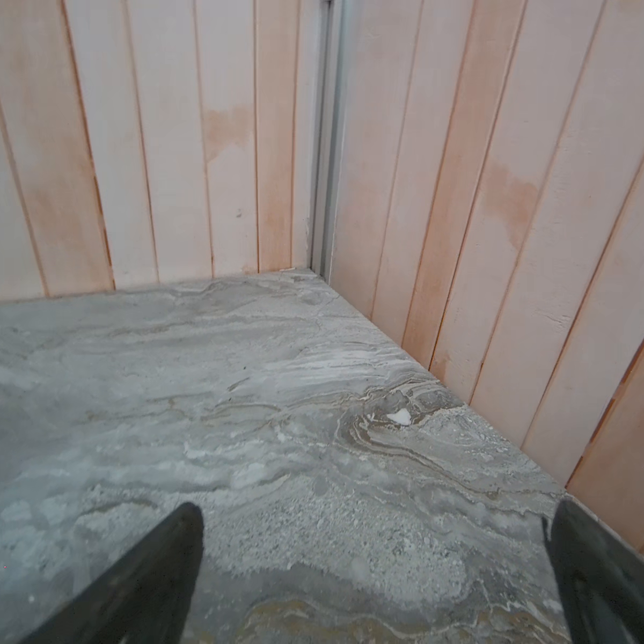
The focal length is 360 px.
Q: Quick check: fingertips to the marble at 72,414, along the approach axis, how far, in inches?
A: 5.7
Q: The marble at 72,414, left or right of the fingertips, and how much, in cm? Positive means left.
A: +21.9
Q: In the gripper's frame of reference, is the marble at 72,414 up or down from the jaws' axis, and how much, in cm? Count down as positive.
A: +9.2
